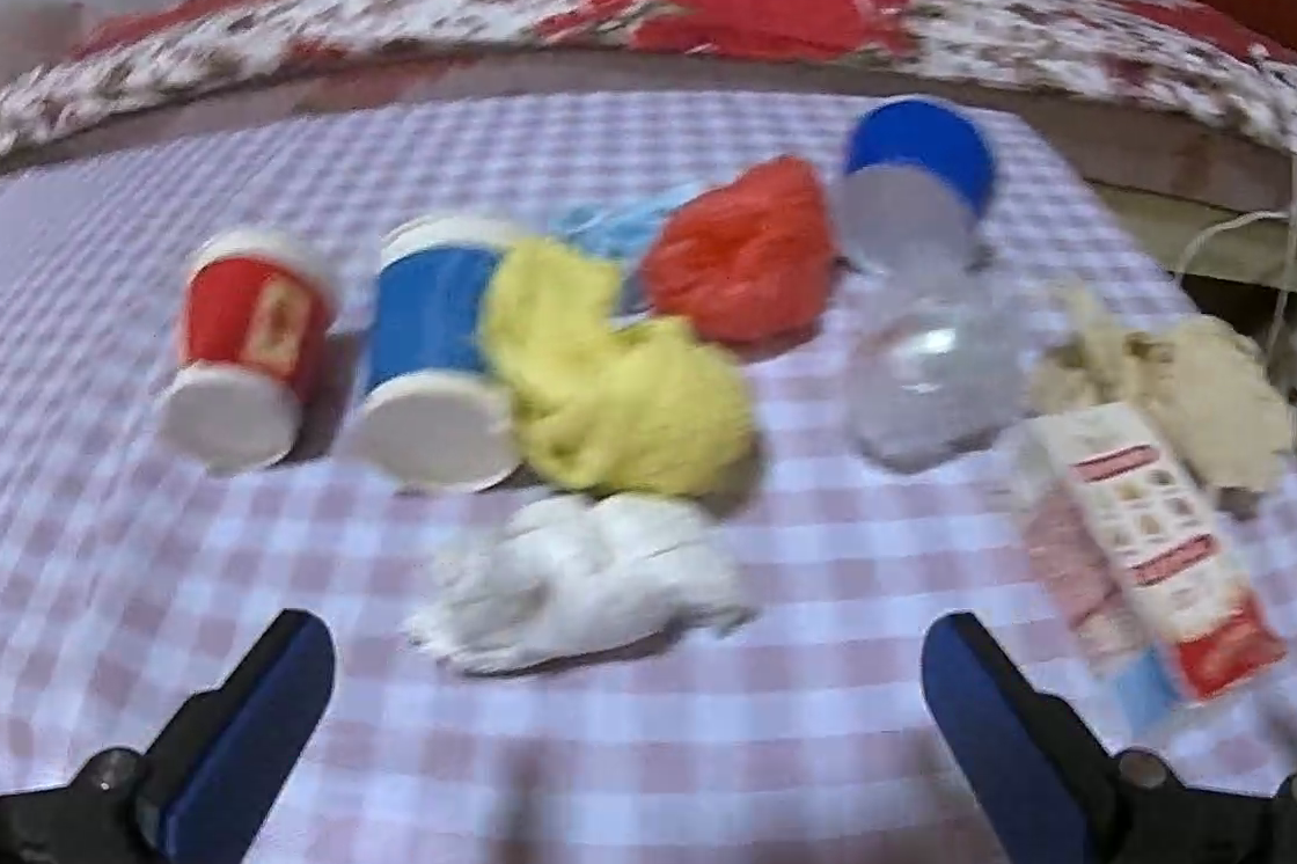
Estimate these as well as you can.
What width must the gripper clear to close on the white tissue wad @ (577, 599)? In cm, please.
Looks like 4.5cm.

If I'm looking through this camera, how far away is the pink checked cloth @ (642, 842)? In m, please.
0.153m, roughly.

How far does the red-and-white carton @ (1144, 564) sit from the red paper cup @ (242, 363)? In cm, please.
Somewhere around 30.0cm.

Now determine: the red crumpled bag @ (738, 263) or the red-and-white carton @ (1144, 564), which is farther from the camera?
The red crumpled bag is farther.

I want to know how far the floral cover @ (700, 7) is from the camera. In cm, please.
It's 51.7cm away.

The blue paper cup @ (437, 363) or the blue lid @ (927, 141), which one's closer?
The blue paper cup sits closer.

